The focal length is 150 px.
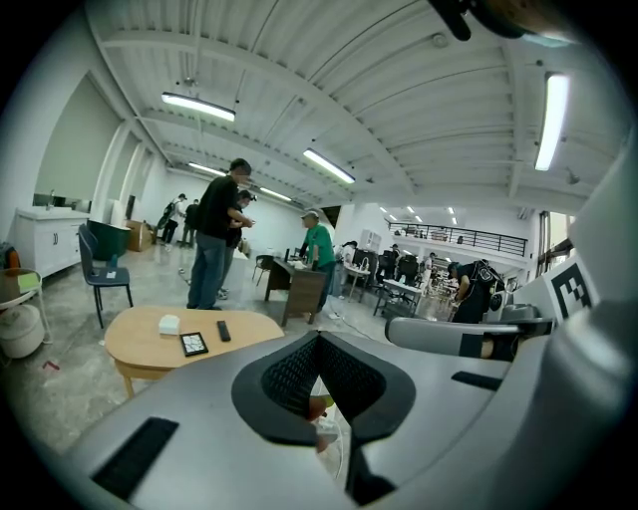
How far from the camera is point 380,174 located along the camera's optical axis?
2.806 meters

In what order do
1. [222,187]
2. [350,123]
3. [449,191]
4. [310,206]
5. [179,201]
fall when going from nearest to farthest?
[222,187] < [350,123] < [449,191] < [179,201] < [310,206]

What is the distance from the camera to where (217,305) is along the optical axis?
5.635 feet

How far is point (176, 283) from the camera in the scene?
1827 mm

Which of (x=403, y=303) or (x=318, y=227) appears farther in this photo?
(x=403, y=303)

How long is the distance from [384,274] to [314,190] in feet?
11.170

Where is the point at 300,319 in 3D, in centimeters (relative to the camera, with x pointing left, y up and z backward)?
(21.6, -88.5, -201.1)

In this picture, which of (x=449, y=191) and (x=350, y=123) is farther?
(x=449, y=191)

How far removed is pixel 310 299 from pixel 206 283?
121.6 cm

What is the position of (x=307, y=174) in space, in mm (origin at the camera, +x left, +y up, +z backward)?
(202, 1963, -3343)

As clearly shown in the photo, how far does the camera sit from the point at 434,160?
1.792 m

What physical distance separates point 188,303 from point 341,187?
4.132 meters

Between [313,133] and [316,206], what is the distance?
3.339m

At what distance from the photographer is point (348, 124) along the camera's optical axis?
1566mm

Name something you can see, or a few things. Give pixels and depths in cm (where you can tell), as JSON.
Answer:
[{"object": "table", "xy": [150, 349]}, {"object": "brown desk", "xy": [298, 290], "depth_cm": 172.7}]

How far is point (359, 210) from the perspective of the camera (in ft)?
13.536

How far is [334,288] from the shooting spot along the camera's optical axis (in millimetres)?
3541

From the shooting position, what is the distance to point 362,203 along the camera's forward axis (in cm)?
392.3
